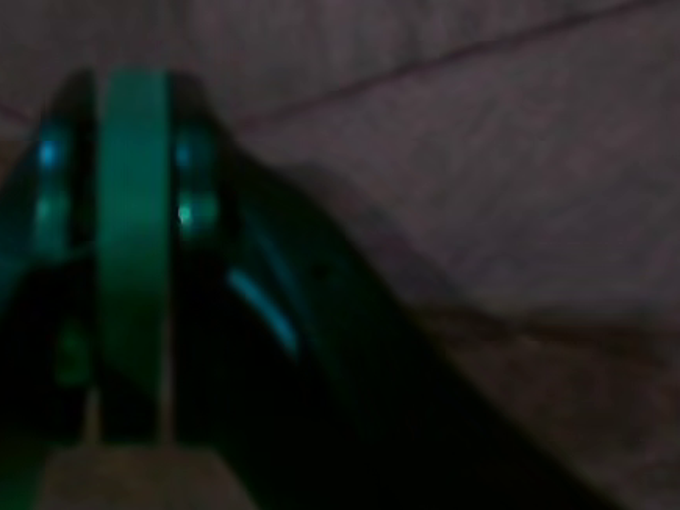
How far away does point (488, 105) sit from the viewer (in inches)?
6.30

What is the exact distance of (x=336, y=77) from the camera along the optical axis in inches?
6.59

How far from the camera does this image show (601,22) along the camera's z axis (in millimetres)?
156

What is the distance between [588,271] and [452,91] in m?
0.039

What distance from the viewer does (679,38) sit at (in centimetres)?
15.4

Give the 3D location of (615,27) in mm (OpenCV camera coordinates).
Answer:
(45, -39, 155)

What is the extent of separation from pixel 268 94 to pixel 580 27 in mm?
56

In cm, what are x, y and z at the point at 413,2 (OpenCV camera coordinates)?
(1.3, -4.7, 16.3)

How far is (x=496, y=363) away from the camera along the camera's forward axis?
0.164m

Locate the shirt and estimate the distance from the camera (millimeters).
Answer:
(554, 186), 159 millimeters

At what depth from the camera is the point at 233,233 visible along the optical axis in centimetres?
8.8

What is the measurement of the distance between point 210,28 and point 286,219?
0.094m

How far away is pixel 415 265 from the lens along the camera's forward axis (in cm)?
16.4

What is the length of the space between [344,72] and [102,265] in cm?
9.2

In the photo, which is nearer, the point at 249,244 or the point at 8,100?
the point at 249,244

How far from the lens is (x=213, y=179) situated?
0.298ft

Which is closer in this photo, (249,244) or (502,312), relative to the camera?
(249,244)
